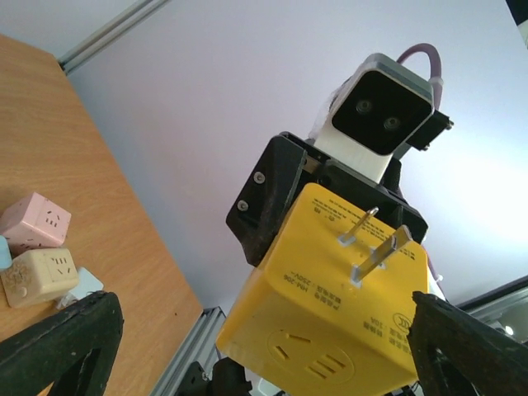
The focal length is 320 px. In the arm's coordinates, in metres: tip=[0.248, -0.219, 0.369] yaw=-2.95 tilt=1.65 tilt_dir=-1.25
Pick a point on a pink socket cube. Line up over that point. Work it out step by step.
Pink socket cube: pixel (34, 223)
Spot straight below the gripper: (263, 309)
Offset right in the image: about -0.081 m
Offset up in the image: about 0.292 m
Image right, in the arm's axes = (cos(yaw), sin(yaw)) = (cos(-2.95), sin(-2.95)) = (-0.982, -0.190)
Image up, in the arm's axes = (-sin(yaw), cos(yaw)) = (0.190, -0.982)
Move = offset right * image right + offset up * image up = -0.081 * (-0.982, -0.190) + 0.292 * (0.190, -0.982) = (0.135, -0.271) m
Target = tip + move = (0.248, -0.219) + (0.135, -0.271) = (0.383, -0.490) m
Length of the move = sqrt(0.135^2 + (-0.271)^2) = 0.303 m
Already lined up (within 0.02 m)? 0.303 >= 0.02, so no
